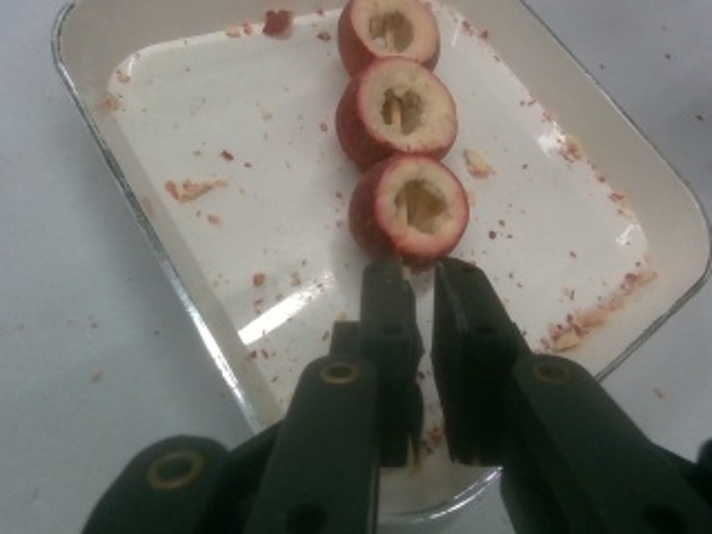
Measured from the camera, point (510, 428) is 2.6 inches away.
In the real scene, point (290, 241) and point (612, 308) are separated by 3.8 inches, point to point.
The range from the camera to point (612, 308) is 5.5 inches.
